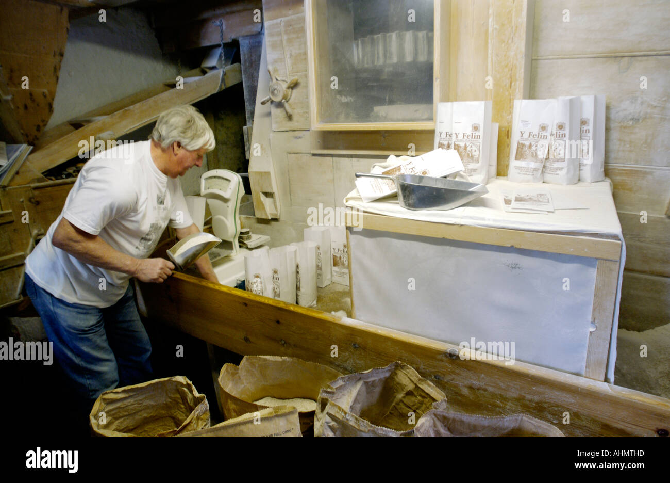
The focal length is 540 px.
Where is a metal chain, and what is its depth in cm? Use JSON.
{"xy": [221, 53], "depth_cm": 322.7}
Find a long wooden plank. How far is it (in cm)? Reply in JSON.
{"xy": [495, 236], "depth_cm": 141.4}
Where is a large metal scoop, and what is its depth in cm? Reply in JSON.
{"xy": [431, 190], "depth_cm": 152.4}
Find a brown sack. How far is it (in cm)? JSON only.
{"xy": [480, 424], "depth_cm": 131.3}
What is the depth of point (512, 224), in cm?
139.7
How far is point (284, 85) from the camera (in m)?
2.50
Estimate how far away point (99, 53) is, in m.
3.10
